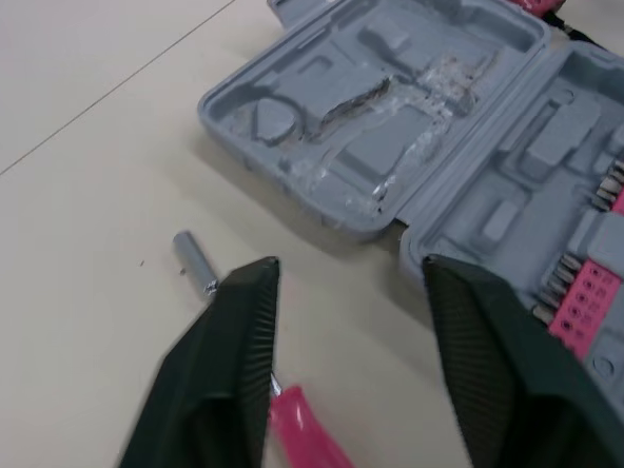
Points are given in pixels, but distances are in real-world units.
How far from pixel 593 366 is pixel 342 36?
9.62 inches

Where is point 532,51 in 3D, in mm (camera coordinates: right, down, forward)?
(139, -116, 260)

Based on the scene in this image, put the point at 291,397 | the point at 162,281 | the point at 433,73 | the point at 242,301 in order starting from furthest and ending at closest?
the point at 433,73 → the point at 162,281 → the point at 291,397 → the point at 242,301

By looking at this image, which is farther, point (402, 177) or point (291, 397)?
point (402, 177)

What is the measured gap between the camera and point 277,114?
252 millimetres

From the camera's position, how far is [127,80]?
289 mm

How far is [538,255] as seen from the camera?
20.9 cm

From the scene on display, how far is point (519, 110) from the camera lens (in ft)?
0.81

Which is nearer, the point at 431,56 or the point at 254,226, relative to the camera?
the point at 254,226

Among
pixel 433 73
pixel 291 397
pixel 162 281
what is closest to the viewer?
pixel 291 397

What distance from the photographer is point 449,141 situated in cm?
23.9

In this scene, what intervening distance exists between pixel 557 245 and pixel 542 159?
0.168 feet

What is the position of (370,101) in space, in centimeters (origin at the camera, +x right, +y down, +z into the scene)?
(3.6, -8.3, 26.3)

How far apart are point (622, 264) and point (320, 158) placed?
16.2cm

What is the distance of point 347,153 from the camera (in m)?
0.24

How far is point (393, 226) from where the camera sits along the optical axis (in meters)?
0.22

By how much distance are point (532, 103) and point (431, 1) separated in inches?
4.24

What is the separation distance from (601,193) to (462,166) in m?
0.08

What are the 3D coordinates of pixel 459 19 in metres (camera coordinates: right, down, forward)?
(0.103, -0.150, 0.289)

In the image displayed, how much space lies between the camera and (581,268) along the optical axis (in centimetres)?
19.6

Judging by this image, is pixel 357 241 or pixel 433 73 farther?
pixel 433 73

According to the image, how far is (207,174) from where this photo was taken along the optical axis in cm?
24.7

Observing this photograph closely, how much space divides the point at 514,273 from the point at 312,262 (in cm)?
10.1
